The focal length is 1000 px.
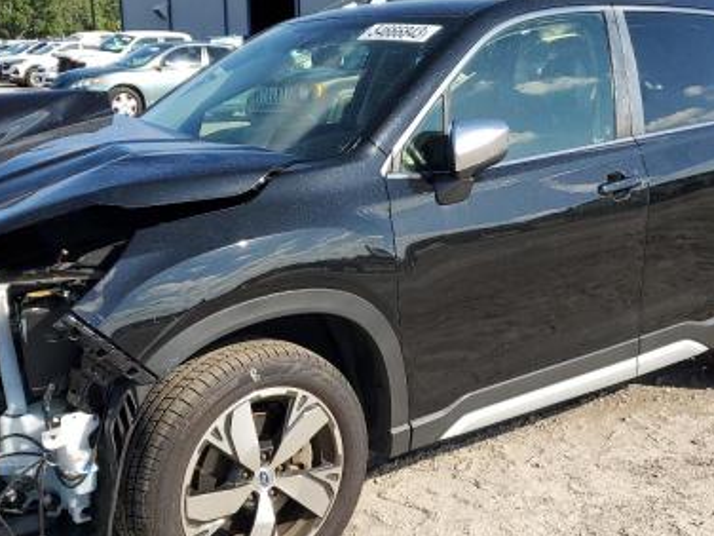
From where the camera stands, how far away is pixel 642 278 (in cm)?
396

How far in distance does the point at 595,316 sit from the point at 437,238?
0.88 metres

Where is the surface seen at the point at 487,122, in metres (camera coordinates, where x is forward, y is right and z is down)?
(3.25, 0.43, -0.47)

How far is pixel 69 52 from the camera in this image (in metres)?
28.7

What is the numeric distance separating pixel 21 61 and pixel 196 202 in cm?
3395

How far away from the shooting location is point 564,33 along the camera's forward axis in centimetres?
384

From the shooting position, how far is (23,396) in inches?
112

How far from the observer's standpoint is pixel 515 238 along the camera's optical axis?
3.49 metres

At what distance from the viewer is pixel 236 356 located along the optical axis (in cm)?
294

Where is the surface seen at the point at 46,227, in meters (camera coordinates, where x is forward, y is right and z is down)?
(2.96, -0.92, -0.12)

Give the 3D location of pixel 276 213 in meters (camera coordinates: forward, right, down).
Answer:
(3.03, -0.24, -0.16)

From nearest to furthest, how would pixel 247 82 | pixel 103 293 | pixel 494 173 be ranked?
1. pixel 103 293
2. pixel 494 173
3. pixel 247 82

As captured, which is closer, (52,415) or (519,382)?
(52,415)

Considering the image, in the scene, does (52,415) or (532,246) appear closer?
(52,415)

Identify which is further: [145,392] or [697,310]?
[697,310]

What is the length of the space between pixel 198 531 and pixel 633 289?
1975mm

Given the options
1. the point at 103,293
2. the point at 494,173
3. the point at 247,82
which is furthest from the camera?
the point at 247,82

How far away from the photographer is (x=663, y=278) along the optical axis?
405 cm

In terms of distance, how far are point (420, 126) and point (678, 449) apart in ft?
6.20

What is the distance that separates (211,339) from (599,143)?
179 cm

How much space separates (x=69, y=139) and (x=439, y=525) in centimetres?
199

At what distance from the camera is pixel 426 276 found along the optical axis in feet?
10.8

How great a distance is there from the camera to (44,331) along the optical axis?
2.81 metres
